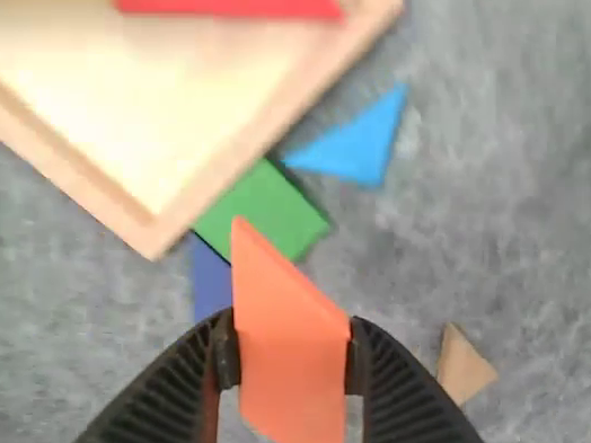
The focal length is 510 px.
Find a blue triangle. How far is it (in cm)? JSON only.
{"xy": [360, 148], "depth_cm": 18.1}
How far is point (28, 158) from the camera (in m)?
0.173
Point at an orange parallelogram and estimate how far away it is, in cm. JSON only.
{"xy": [287, 364], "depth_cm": 12.6}
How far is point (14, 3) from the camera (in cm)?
16.0
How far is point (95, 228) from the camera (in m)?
0.191
